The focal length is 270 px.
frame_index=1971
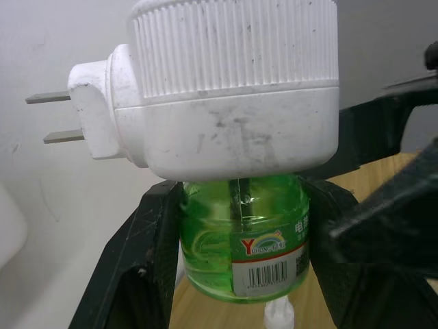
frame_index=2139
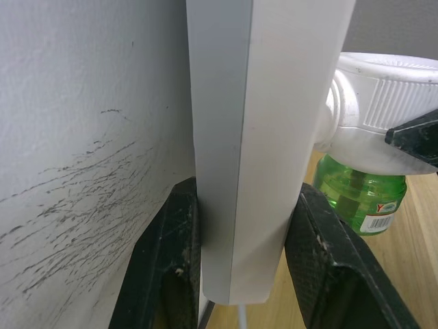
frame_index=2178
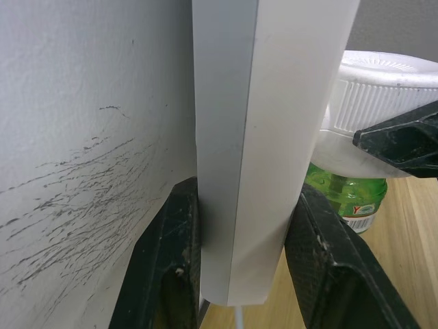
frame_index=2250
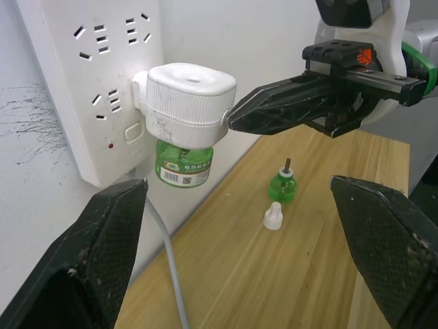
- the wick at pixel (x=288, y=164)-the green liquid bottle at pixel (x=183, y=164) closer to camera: the green liquid bottle
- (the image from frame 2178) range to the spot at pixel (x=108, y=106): 7.7 cm
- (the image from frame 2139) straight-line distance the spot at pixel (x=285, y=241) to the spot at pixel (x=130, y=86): 6.6 cm
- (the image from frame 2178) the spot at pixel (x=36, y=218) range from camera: 6.8 cm
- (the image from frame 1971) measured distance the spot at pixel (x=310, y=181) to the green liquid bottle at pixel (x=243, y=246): 3.0 cm
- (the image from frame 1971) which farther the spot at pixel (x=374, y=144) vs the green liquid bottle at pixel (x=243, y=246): the spot at pixel (x=374, y=144)
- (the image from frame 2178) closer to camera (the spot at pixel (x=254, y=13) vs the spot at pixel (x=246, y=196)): the spot at pixel (x=254, y=13)
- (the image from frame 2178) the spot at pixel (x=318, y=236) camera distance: 6.3 cm
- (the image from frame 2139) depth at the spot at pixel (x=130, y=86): 8.0 cm
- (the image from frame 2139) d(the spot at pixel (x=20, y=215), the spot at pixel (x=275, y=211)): 6.2 cm
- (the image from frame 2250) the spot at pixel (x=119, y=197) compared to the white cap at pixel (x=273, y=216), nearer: the spot at pixel (x=119, y=197)
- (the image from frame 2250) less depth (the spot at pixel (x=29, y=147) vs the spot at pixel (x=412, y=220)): the spot at pixel (x=412, y=220)
